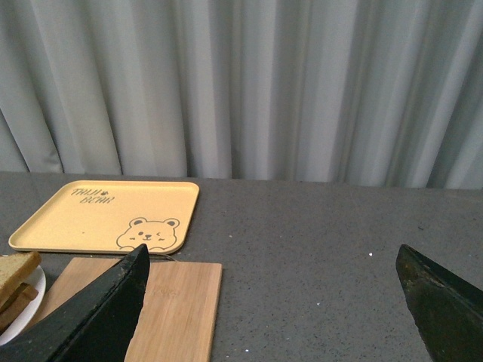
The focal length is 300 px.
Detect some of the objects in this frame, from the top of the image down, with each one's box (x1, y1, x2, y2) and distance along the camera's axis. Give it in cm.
gray curtain: [0, 0, 483, 189]; 63.3 cm
yellow tray: [9, 180, 199, 254]; 59.0 cm
toasted bread slice: [0, 252, 41, 306]; 38.0 cm
wooden cutting board: [31, 258, 222, 362]; 37.0 cm
white plate: [0, 266, 46, 345]; 42.2 cm
toasted bread slice: [0, 283, 38, 334]; 38.5 cm

